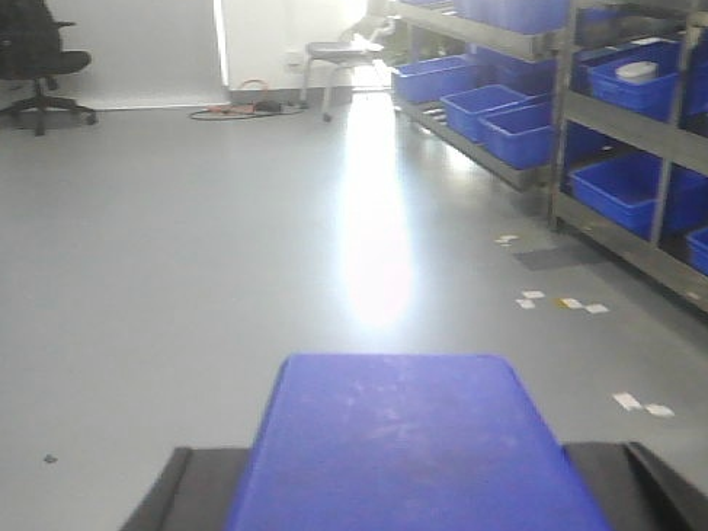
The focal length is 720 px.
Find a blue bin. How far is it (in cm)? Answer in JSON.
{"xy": [415, 525], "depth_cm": 7.6}
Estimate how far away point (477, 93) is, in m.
3.464
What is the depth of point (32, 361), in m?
2.021
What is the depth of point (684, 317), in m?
2.235
